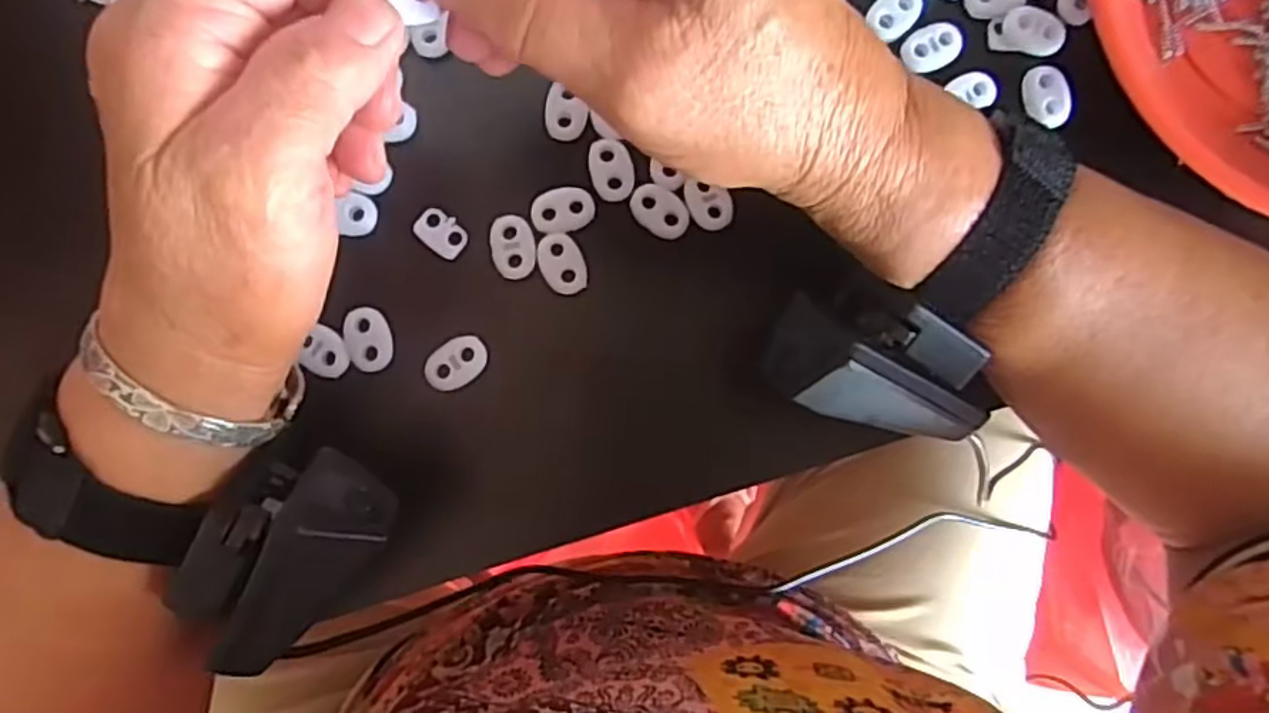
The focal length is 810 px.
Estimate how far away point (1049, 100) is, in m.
0.29
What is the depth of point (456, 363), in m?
0.28
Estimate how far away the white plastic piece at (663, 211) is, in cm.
28.9
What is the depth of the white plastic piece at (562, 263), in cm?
28.6
